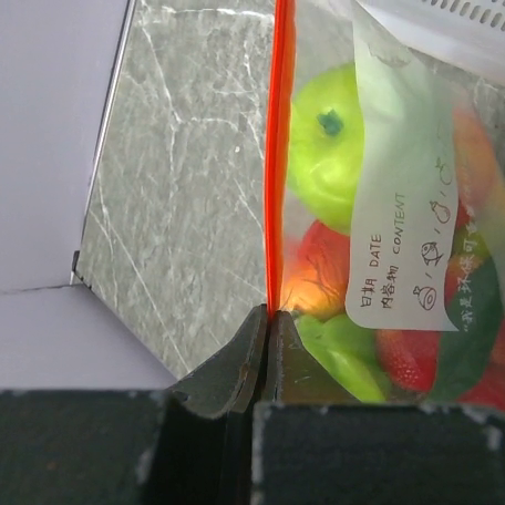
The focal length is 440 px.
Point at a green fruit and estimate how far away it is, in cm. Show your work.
Pixel: (326, 152)
Edge pixels: (321, 220), (331, 70)
Size in pixels = √((331 - 321)² + (220 - 70)²) = 150 px
True size ≈ 5.7 cm
Depth = focal length · true size / size in pixels = 440 · 5.7 / 150 = 16.7 cm
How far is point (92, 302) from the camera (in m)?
0.754
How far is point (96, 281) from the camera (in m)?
0.722
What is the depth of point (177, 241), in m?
0.593
